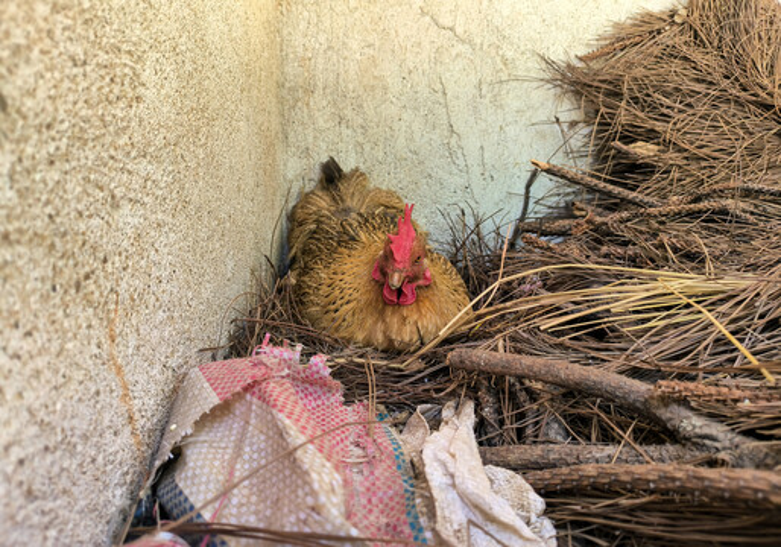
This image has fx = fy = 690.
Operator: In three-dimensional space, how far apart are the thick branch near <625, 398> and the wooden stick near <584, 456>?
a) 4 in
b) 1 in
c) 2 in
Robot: a) 4 in
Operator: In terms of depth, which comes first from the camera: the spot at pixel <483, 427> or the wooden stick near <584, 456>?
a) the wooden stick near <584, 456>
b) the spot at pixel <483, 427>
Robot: a) the wooden stick near <584, 456>
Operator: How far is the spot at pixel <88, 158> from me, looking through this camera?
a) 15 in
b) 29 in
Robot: b) 29 in
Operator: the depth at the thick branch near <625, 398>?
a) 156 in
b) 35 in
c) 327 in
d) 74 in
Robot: b) 35 in
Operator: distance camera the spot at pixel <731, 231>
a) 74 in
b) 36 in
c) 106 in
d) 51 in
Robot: d) 51 in
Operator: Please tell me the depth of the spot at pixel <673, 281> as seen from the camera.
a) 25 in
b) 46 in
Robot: b) 46 in
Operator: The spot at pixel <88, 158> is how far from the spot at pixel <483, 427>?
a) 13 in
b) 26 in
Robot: b) 26 in
